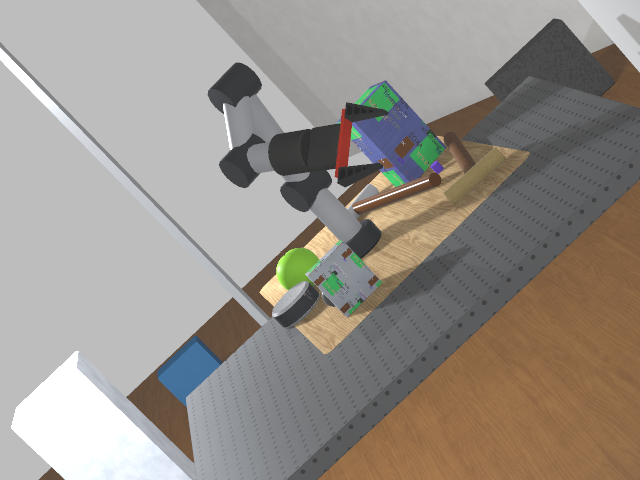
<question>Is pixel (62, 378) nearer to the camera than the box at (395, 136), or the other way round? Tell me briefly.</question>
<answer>Looks like the box at (395, 136).</answer>
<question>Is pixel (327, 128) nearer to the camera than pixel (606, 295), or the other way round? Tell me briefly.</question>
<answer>Looks like pixel (327, 128).</answer>
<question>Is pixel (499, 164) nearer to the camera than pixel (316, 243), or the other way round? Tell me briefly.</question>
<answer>Looks like pixel (499, 164).</answer>
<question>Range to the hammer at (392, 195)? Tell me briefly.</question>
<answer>Approximately 2.67 metres.</answer>
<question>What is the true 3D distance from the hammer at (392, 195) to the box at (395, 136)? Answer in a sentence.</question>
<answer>The distance is about 0.11 metres.</answer>
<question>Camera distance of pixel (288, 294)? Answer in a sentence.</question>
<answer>It's roughly 2.60 metres from the lens.</answer>
